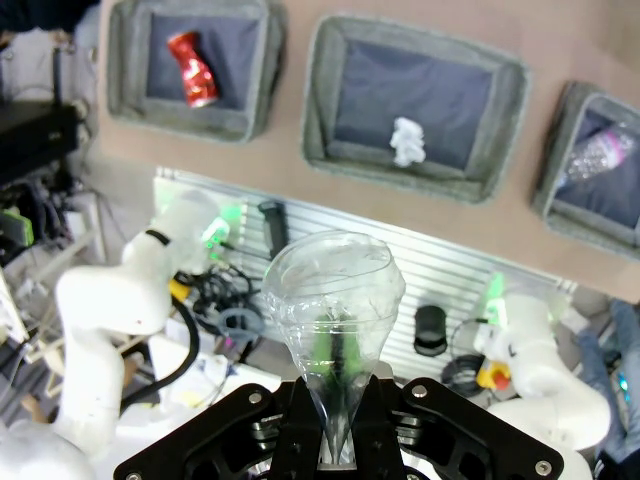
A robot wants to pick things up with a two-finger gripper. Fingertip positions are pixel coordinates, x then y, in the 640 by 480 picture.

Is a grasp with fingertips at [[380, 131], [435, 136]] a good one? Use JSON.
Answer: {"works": true}

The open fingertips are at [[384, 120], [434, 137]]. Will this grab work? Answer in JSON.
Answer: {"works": true}

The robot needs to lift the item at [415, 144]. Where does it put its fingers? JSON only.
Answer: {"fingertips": [[387, 141], [428, 154]]}

